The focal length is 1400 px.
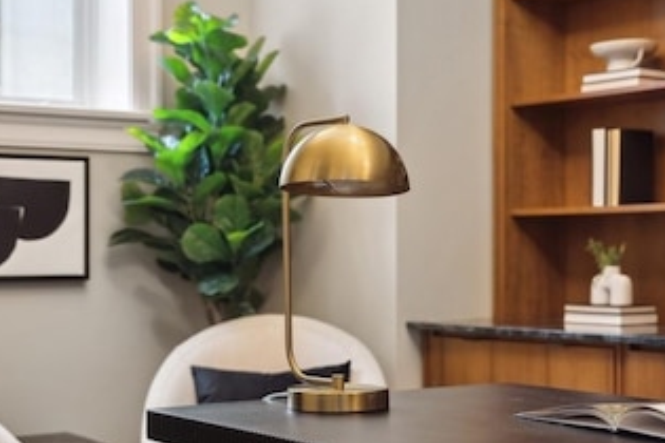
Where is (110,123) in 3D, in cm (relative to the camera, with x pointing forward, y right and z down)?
(463, -73, -32)

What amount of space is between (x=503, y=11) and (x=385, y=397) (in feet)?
8.26

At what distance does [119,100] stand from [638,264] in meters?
1.81

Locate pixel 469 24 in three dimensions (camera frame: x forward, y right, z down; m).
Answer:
(4.44, 0.43, -0.62)

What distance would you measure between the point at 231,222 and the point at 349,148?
7.39 ft

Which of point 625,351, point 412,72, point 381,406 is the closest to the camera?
point 381,406

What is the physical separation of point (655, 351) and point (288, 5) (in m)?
1.90

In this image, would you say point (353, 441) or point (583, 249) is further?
point (583, 249)

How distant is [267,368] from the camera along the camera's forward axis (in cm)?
423

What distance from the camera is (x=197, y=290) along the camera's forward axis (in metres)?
4.73

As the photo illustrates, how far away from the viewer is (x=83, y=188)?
454 cm

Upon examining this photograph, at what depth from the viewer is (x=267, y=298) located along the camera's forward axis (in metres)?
4.84

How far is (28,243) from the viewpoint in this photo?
4433 millimetres

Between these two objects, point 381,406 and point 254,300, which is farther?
point 254,300

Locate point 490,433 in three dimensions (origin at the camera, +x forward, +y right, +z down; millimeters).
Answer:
(1881, 215, 288)

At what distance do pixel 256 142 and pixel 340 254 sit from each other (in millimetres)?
452

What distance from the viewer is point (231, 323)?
14.1ft

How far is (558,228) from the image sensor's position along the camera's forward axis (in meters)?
4.61

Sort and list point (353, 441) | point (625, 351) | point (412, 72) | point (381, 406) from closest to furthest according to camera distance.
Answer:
point (353, 441) < point (381, 406) < point (625, 351) < point (412, 72)

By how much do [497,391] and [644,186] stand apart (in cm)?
191

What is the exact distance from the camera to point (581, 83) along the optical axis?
14.7 ft

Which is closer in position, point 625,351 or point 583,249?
point 625,351

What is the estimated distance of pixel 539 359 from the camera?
3908 mm
